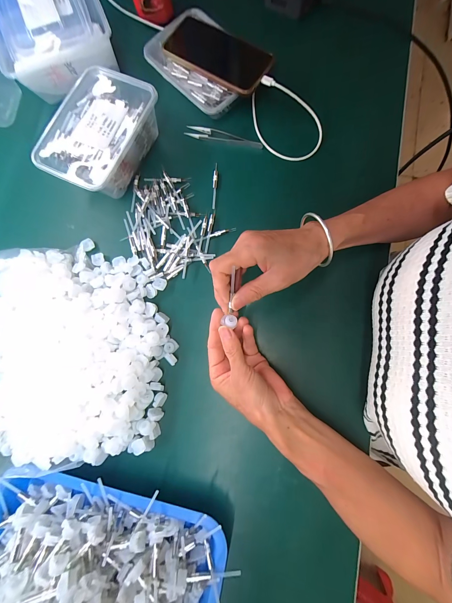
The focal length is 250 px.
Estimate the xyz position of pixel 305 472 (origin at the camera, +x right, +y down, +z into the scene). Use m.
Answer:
(0.084, 0.175, 0.262)

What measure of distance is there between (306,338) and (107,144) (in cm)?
38.4

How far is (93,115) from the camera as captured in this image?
1.124 feet

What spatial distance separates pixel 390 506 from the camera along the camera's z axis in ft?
0.814

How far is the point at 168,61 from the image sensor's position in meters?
0.373

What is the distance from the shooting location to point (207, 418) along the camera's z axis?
0.337 m

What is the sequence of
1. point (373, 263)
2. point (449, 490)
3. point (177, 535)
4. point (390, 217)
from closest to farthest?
point (449, 490), point (390, 217), point (177, 535), point (373, 263)

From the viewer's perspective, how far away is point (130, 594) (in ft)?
0.880

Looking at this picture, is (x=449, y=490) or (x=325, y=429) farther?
(x=325, y=429)

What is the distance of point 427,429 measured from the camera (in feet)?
0.627

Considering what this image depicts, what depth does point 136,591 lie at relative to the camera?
27.4 cm

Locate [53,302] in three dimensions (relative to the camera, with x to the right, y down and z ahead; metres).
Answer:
(-0.230, -0.001, 0.350)

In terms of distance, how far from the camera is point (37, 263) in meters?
0.366

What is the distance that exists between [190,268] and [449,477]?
1.091 ft

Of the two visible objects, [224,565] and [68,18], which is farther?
[68,18]

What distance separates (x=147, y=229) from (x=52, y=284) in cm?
14.8

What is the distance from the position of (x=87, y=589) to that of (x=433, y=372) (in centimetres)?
37.1

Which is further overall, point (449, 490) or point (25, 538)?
point (25, 538)

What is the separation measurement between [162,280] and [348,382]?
28.8 centimetres

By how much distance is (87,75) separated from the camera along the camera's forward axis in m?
0.352

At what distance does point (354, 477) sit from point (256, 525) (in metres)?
0.144

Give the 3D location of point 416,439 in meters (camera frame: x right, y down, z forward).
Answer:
(0.157, 0.111, 0.198)

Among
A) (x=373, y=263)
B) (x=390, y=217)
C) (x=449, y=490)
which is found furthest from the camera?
(x=373, y=263)
